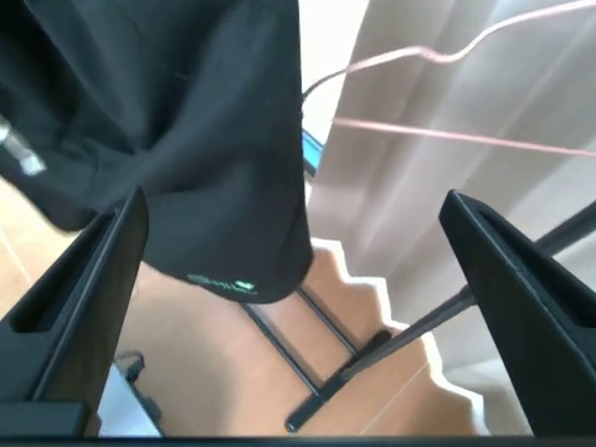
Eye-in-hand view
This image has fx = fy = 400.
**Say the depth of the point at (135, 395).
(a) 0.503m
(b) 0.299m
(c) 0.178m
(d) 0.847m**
d

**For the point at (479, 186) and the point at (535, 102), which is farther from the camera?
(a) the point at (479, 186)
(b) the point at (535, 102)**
a

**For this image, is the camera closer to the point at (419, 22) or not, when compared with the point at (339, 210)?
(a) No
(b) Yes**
b

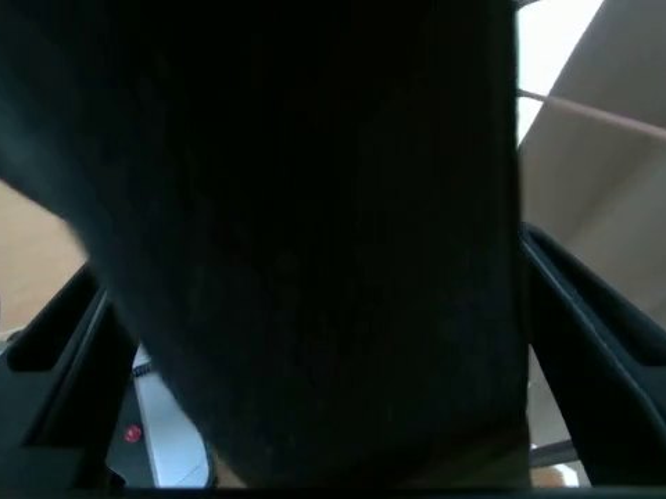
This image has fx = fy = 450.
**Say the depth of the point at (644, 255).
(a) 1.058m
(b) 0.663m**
b

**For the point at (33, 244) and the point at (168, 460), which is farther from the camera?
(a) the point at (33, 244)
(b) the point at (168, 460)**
a

